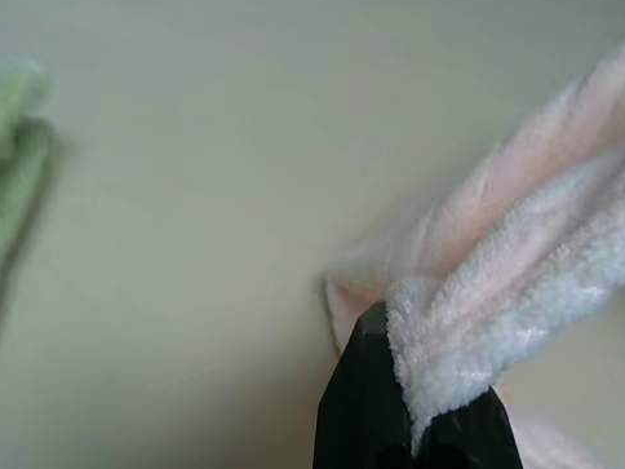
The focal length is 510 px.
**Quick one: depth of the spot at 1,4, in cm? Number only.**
31.1

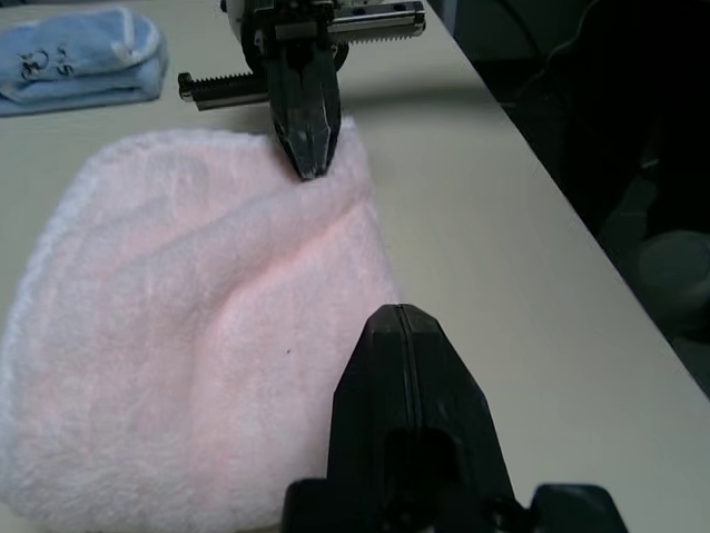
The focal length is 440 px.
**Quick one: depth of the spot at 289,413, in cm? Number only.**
12.2

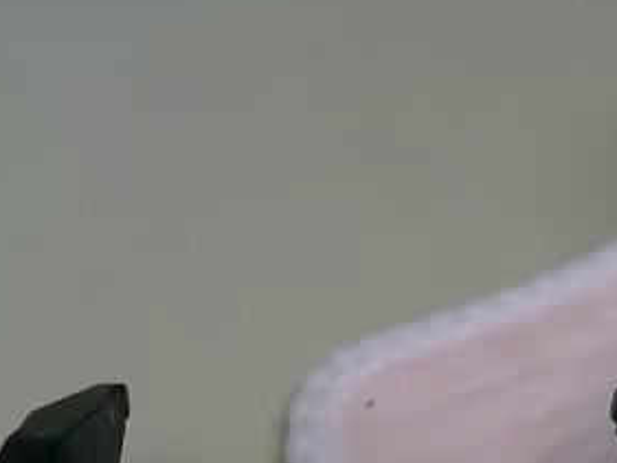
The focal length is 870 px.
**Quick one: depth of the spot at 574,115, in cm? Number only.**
29.5

